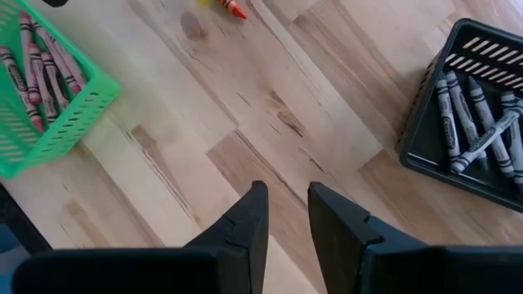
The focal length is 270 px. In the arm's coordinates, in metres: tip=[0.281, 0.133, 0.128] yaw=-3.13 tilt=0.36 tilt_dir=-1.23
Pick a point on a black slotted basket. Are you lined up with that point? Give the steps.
Black slotted basket: pixel (480, 53)
Where the gripper would land: (296, 164)
Gap right in the picture ≈ 0.141 m
Gap up in the picture ≈ 0.090 m
Picture right, in the arm's axes = (cos(yaw), sin(yaw)) = (cos(-3.13), sin(-3.13)) = (-1.000, -0.012)
Picture up, in the arm's axes = (-sin(yaw), cos(yaw)) = (0.012, -1.000)
Move = gap right · picture right + gap up · picture up = 0.141 · (-1.000, -0.012) + 0.090 · (0.012, -1.000) = (-0.140, -0.092) m
Target = tip + move = (0.281, 0.133) + (-0.140, -0.092) = (0.141, 0.041) m
Length of the move = √((-0.140)² + (-0.092)²) = 0.168 m
Lined up (within 0.02 m)? 0.168 ≥ 0.02, so no
